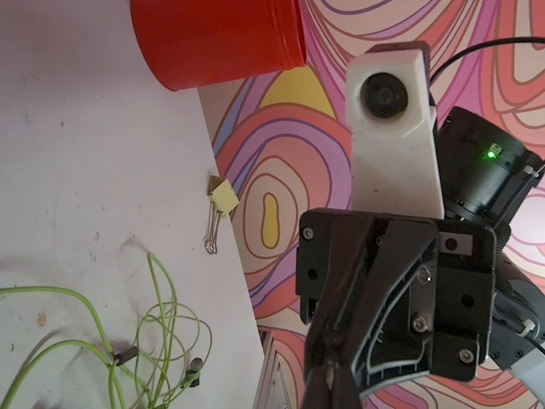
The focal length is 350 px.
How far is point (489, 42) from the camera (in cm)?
47.6
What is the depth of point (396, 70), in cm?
15.4
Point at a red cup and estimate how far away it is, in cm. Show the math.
Location: (218, 23)
Endpoints: (138, 41), (298, 7)
Size in the image = sqrt((298 - 138)^2 + (41 - 7)^2) = 164 px
True size: about 15.7 cm
Depth = focal length * true size / size in the image = 350 * 15.7 / 164 = 33.5 cm
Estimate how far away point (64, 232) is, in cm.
22.0
